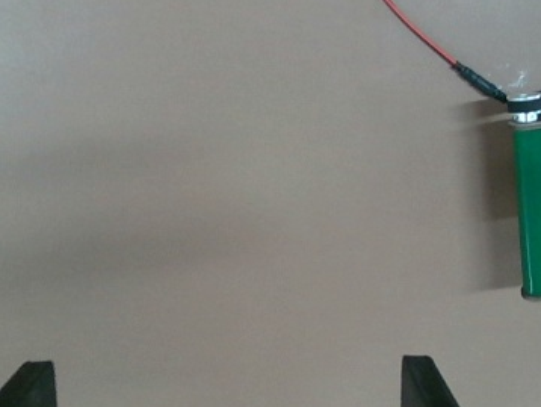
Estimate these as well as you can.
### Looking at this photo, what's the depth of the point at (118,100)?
around 54.3 cm

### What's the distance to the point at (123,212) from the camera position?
around 57.5 cm

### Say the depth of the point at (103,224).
around 57.9 cm

